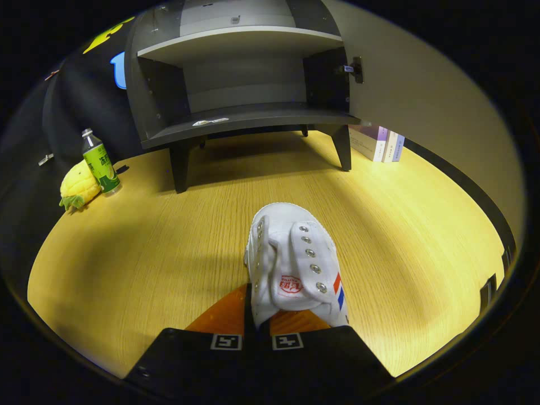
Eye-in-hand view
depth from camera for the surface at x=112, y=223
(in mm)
250 mm, roughly.
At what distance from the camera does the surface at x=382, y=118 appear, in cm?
Roughly 18.7 cm from the viewpoint.
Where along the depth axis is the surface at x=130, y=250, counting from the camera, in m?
Depth: 0.204 m.
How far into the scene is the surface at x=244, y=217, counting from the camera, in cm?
I'd estimate 24.9 cm.
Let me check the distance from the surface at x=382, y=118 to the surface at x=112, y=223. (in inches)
I get 19.0 in.
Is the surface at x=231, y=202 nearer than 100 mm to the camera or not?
No.
